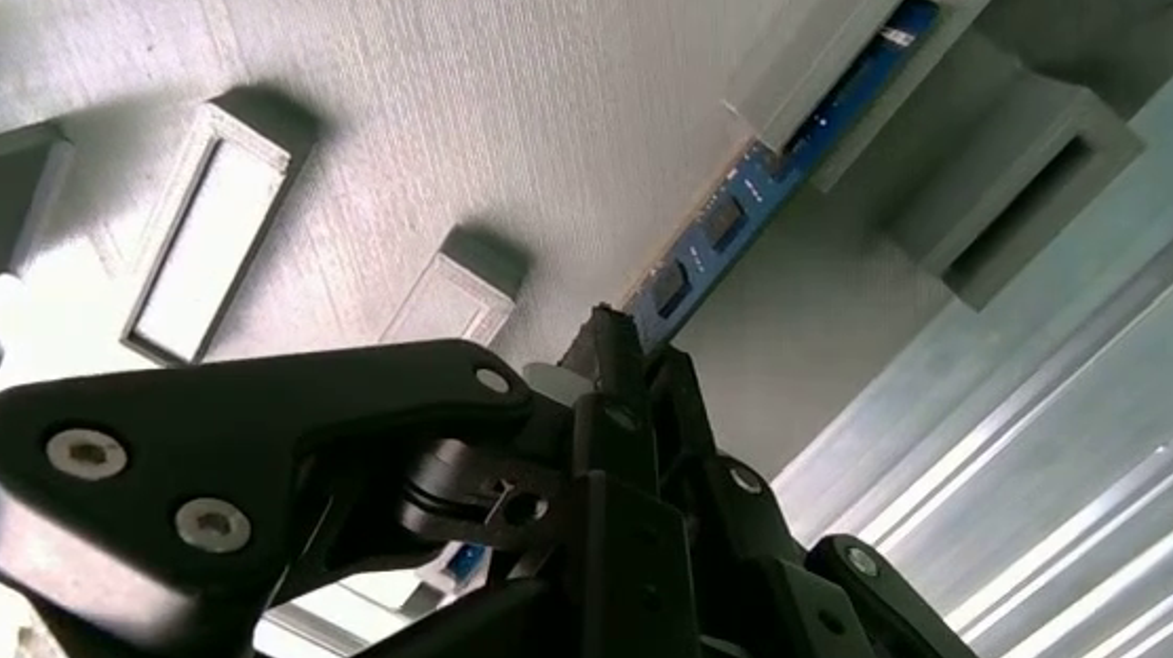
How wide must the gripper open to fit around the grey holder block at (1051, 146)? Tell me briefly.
In reality, the grey holder block at (1051, 146) is 2.3cm wide.
